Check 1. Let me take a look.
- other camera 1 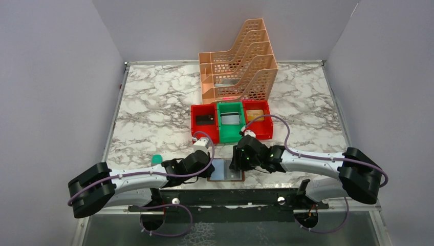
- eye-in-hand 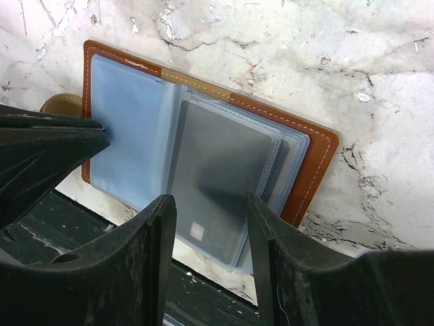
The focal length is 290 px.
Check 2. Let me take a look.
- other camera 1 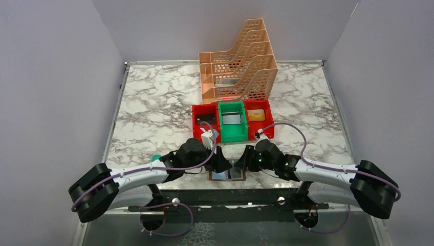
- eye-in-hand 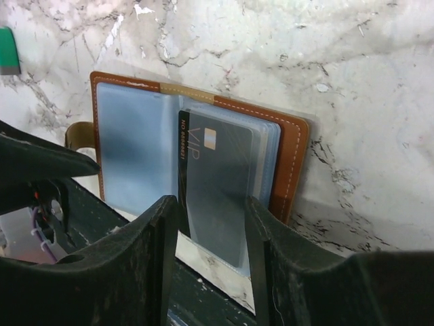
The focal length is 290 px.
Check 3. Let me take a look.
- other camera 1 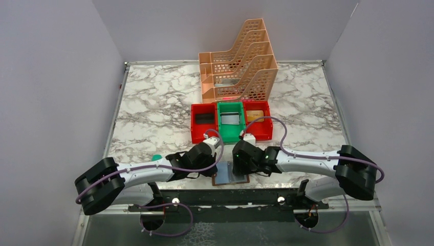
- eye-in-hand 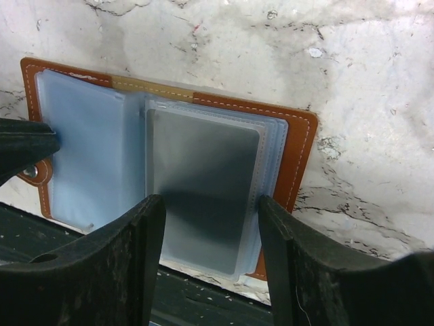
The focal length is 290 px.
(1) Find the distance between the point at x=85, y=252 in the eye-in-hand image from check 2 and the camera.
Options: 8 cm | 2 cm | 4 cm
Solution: 8 cm
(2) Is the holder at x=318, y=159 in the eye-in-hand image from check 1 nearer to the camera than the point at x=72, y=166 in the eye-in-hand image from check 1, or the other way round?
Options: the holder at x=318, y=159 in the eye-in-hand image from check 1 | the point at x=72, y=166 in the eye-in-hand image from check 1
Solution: the holder at x=318, y=159 in the eye-in-hand image from check 1
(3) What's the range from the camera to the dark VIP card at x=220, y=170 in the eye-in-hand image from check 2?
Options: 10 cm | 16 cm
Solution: 16 cm
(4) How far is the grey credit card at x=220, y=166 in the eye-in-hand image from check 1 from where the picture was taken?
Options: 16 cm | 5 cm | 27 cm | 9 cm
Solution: 16 cm
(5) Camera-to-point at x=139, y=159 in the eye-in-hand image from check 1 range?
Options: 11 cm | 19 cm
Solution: 19 cm
